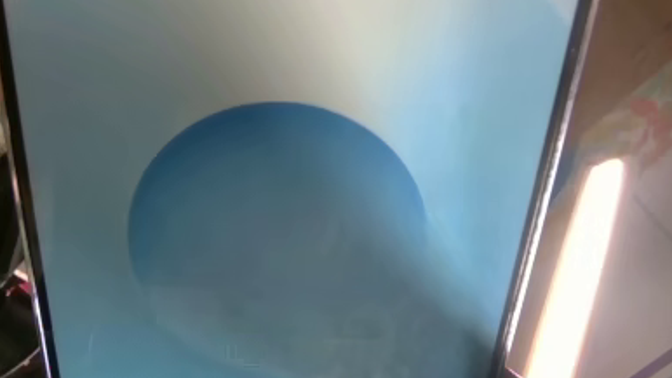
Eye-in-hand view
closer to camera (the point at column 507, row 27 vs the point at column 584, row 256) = the point at column 507, row 27
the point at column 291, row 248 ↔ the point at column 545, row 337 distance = 213.4 centimetres
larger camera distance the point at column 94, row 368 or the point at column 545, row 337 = the point at column 545, row 337
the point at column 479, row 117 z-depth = 7.3 centimetres
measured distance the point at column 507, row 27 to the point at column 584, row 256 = 223.0 centimetres
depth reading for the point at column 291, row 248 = 7.8 centimetres
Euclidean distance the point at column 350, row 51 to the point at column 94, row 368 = 5.9 centimetres
